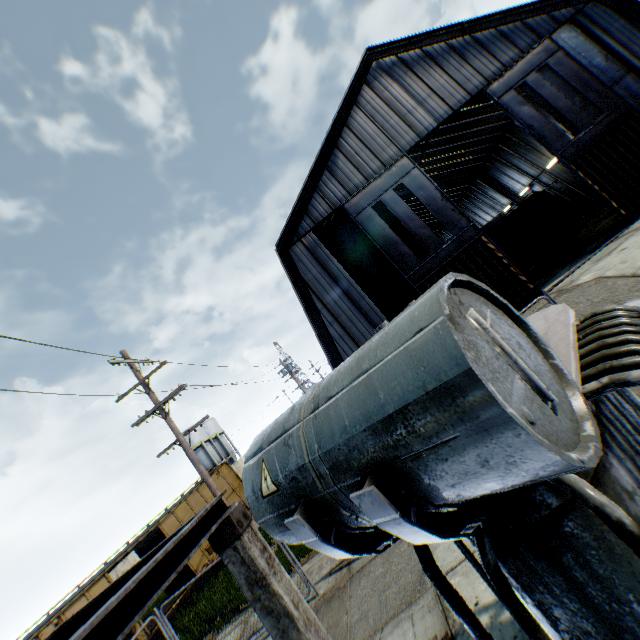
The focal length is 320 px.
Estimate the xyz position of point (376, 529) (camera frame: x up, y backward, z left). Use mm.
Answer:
(-1138, -1738, -307)

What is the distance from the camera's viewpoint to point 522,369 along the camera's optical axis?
1.21 m

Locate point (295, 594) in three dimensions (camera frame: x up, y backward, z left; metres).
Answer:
(-2.81, -3.28, 0.25)

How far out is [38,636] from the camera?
11.3 m

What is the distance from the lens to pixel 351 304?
1727cm

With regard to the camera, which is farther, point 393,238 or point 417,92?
point 417,92

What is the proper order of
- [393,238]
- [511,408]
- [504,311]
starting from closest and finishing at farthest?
[511,408] < [504,311] < [393,238]

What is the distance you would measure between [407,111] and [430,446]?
21.8 m

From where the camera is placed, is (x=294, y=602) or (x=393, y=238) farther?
(x=393, y=238)

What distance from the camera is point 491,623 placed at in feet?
14.2

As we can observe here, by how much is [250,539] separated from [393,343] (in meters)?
3.12

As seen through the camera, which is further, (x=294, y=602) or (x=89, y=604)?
(x=89, y=604)

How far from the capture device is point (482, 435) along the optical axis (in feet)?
3.20

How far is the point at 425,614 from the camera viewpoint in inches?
205

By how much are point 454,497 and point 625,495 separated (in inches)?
54.3

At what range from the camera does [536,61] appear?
17.7m

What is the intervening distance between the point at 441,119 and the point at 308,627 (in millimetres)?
21855

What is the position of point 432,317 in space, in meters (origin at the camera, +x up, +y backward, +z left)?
(0.01, -1.11, -0.39)

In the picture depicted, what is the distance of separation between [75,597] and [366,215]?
21109 mm

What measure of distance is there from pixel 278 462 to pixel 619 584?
1910mm

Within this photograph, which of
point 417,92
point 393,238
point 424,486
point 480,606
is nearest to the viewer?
point 424,486

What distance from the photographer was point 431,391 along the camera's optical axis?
1047mm

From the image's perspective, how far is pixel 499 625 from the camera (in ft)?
13.9
